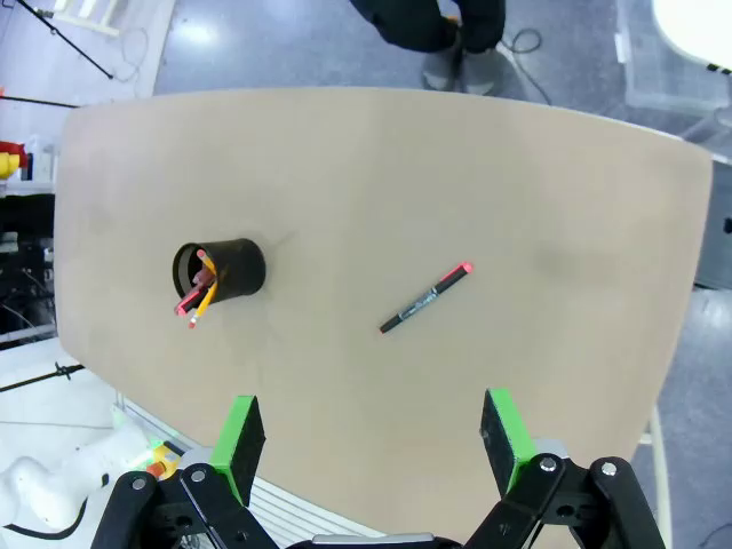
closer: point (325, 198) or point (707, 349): point (325, 198)
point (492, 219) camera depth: 17.0 in
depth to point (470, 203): 17.2 in
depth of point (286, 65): 59.9 in
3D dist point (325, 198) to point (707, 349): 52.0 in
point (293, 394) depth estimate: 22.5 in
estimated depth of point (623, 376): 15.4 in
